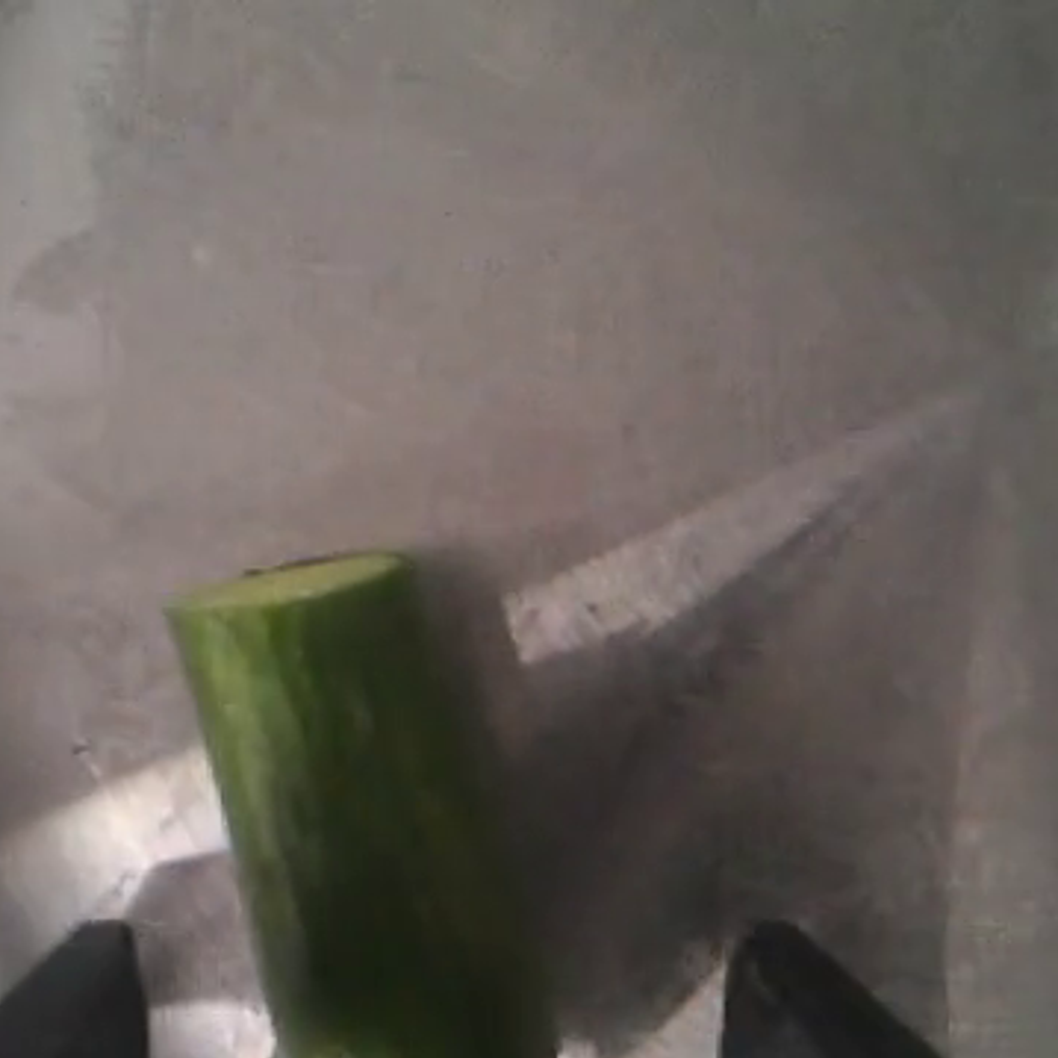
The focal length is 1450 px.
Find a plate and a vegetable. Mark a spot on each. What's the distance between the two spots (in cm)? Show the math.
Plate: pixel (806, 443), depth ≈ 14.4 cm
Vegetable: pixel (378, 888), depth ≈ 12.2 cm
Offset in the image plane ≈ 5.8 cm
Depth offset = 14.4 - 12.2 = 2.2 cm
Straight-line distance = sqrt(offset in the image plane^2 + depth offset^2) = sqrt(5.8^2 + 2.2^2) = 6.2 cm
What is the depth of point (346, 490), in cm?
14.8
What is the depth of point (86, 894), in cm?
14.9
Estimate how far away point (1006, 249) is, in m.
0.143
